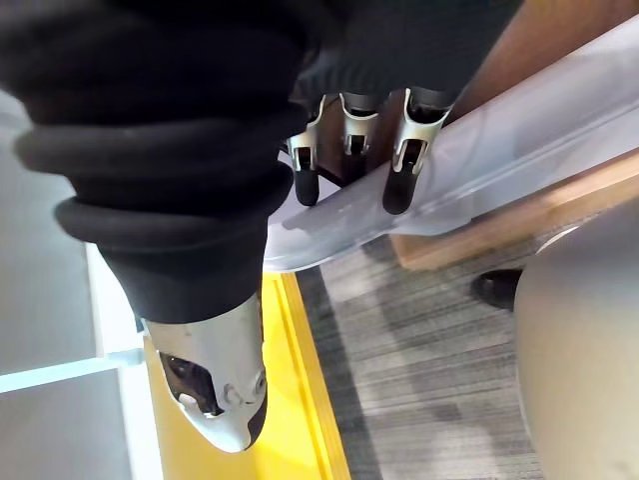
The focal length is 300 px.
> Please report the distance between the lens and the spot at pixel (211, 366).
About 66 millimeters
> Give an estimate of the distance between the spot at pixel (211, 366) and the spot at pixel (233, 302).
About 16 millimeters
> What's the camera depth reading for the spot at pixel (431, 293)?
About 597 millimeters
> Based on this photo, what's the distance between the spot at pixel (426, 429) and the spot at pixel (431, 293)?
About 262 millimeters
